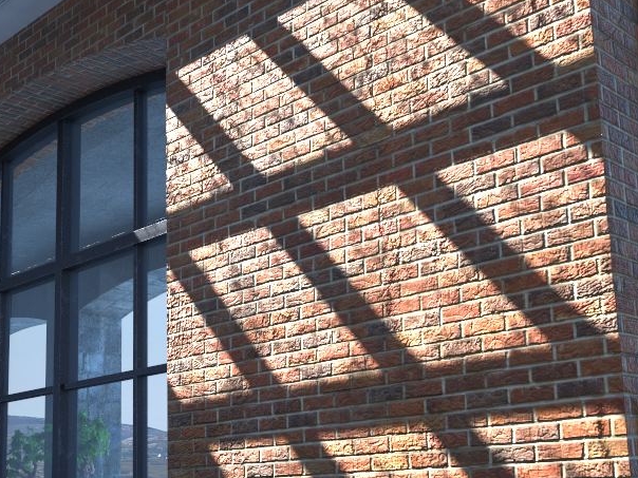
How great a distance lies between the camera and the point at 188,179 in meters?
4.75

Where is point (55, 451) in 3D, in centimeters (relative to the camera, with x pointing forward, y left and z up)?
(606, 170, -137)

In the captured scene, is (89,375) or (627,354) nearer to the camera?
(627,354)

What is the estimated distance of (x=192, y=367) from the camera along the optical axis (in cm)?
448

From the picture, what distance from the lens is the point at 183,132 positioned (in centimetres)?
485

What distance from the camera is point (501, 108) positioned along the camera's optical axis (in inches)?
135

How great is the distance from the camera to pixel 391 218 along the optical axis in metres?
3.73

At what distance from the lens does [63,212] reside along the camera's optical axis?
21.2 feet

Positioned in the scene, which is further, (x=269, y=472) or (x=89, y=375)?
(x=89, y=375)

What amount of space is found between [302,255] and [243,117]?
0.83 m

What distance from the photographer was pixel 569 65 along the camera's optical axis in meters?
3.25

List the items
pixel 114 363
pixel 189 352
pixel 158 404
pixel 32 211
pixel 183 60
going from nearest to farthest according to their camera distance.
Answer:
pixel 189 352 < pixel 183 60 < pixel 158 404 < pixel 114 363 < pixel 32 211

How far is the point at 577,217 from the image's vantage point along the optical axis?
3119 mm

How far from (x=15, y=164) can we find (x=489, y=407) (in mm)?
5012

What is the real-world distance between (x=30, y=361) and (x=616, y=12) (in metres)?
4.75

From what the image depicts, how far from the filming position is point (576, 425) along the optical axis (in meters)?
2.98

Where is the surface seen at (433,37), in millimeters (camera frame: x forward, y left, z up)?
(3728, -450, 783)

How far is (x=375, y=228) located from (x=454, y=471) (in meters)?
1.04

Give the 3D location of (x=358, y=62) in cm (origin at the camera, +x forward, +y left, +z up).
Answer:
(401, -17, 73)

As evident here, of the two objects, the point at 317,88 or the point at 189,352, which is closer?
the point at 317,88

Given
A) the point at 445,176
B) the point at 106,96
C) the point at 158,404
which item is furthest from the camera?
the point at 106,96

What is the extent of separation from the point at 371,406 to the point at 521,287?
31.8 inches

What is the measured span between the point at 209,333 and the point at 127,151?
2074 mm
